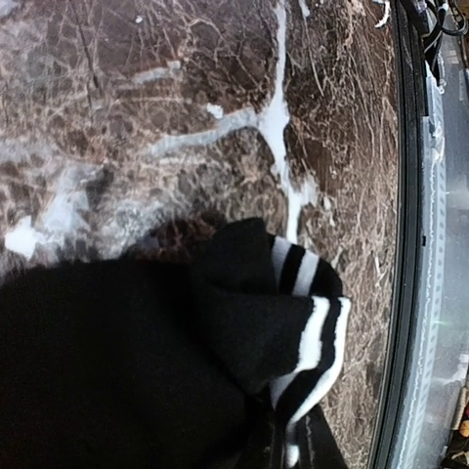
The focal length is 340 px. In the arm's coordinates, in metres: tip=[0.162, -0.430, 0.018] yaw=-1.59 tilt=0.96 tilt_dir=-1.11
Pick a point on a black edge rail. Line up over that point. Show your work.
Black edge rail: pixel (410, 68)
Where the gripper would land: (269, 405)
Gap right in the picture ≈ 0.170 m
Gap up in the picture ≈ 0.176 m
Picture right, in the arm's axes = (cos(yaw), sin(yaw)) = (cos(-1.59), sin(-1.59)) = (-0.019, -1.000)
Picture up, in the arm's axes = (-sin(yaw), cos(yaw)) = (1.000, -0.019)
Move = gap right · picture right + gap up · picture up = 0.170 · (-0.019, -1.000) + 0.176 · (1.000, -0.019) = (0.173, -0.173) m
Target = tip + move = (0.162, -0.430) + (0.173, -0.173) = (0.335, -0.603) m
Distance to move = √(0.173² + (-0.173)²) = 0.245 m
Lined up before moving (within 0.02 m)? 0.245 ≥ 0.02, so no
